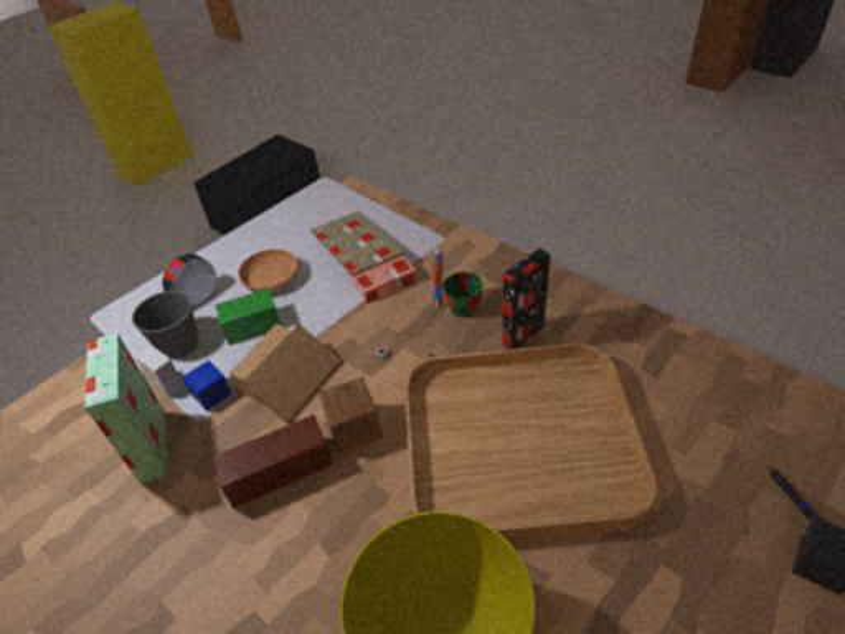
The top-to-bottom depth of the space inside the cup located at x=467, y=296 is 4.8 cm.
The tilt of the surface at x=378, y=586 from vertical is 32 deg.
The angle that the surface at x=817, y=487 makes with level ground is 0 deg.
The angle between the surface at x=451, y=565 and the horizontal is 49 deg.
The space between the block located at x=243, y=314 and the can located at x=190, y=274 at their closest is 7.3 cm.
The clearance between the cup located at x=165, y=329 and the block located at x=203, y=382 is 6.9 cm.
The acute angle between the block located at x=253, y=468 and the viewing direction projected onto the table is 69 deg.
